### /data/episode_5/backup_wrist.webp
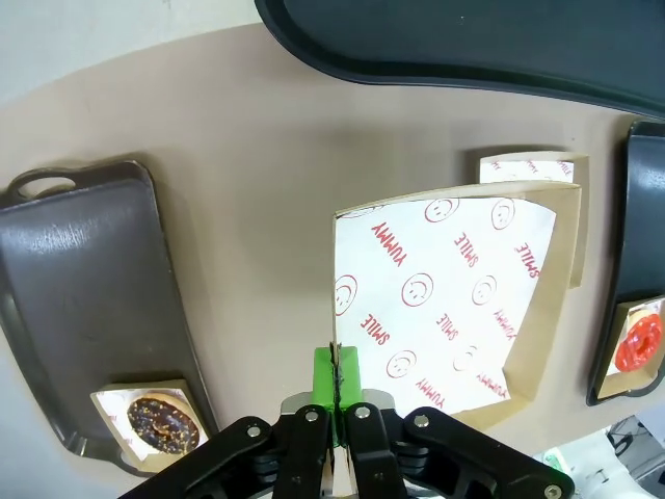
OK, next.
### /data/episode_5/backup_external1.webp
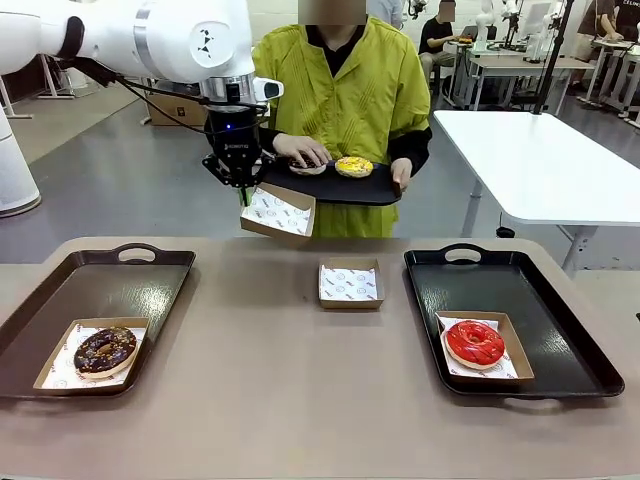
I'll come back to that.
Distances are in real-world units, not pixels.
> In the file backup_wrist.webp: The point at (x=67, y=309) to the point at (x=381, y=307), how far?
38.6 centimetres
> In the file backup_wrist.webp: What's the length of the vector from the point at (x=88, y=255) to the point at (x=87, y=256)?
0.2 centimetres
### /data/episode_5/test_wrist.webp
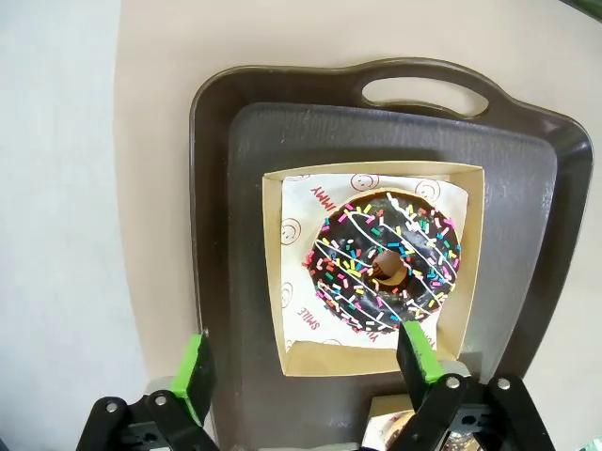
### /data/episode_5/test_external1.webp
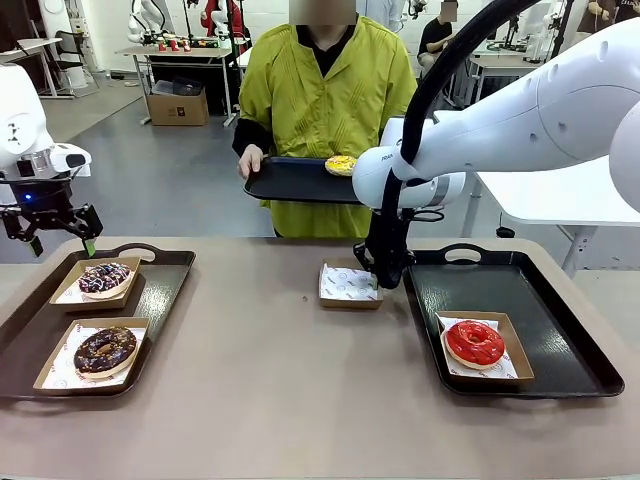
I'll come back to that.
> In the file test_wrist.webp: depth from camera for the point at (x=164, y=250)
24.1 centimetres
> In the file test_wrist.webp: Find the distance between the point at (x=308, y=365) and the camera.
22.6 centimetres
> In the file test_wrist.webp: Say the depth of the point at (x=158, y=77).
20.2 centimetres
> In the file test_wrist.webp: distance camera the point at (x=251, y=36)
19.3 centimetres
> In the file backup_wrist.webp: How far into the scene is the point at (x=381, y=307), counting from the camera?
15.9 centimetres
